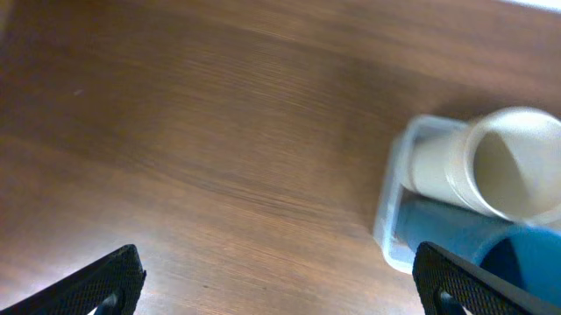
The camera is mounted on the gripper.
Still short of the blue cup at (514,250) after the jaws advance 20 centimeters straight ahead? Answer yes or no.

No

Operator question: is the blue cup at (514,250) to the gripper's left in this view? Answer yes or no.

No

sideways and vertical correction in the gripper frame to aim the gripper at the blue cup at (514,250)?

Right: 21.6 centimeters / down: 11.9 centimeters

